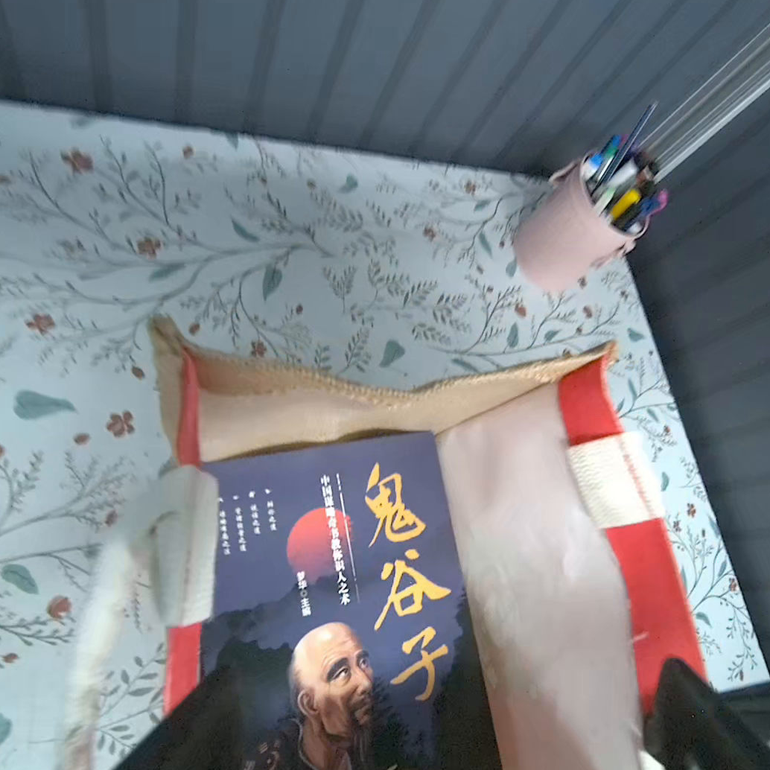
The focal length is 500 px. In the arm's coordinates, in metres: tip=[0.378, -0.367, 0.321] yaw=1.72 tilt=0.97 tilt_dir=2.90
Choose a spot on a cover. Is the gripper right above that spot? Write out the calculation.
Cover: pixel (339, 630)
Spot straight below the gripper: (261, 648)
Gap right in the picture ≈ 0.038 m
Gap up in the picture ≈ 0.008 m
Picture right, in the arm's axes = (cos(yaw), sin(yaw)) = (cos(1.72), sin(1.72)) = (-0.149, 0.989)
Picture up, in the arm's axes = (-sin(yaw), cos(yaw)) = (-0.989, -0.149)
Move = gap right × picture right + gap up × picture up = 0.038 × (-0.149, 0.989) + 0.008 × (-0.989, -0.149) = (-0.014, 0.036) m
Goal = tip + move = (0.378, -0.367) + (-0.014, 0.036) = (0.364, -0.331) m
Distance to move = √((-0.014)² + 0.036²) = 0.039 m
Lined up (within 0.02 m)? 0.039 ≥ 0.02, so no
